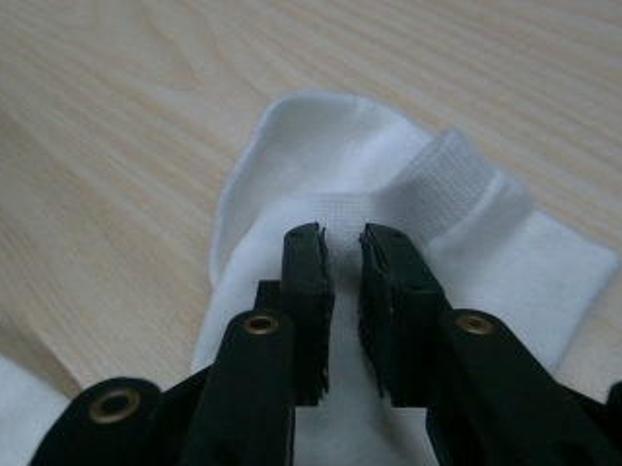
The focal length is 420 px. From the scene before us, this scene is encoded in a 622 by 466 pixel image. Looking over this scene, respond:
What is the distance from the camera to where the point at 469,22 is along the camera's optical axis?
15.8 cm

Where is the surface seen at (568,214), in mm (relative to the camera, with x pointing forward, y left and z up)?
(125, -76, 5)

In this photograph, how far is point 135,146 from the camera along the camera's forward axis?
0.14m

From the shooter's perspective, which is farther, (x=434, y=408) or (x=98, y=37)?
(x=98, y=37)

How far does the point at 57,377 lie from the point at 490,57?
0.562ft

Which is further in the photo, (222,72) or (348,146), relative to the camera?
(222,72)

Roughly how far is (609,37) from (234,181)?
0.14 metres

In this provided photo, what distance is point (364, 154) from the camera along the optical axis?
11.3 centimetres

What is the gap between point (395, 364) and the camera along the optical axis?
7.4cm

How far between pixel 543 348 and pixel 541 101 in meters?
0.08

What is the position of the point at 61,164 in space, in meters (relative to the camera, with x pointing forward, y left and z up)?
(0.140, 0.084, 0.023)

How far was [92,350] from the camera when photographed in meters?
0.11

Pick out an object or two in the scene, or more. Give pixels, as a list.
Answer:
- white sock [436, 208]

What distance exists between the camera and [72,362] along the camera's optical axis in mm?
113

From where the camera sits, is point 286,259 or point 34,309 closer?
point 286,259

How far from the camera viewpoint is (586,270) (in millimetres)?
116

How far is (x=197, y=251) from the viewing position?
0.408 ft
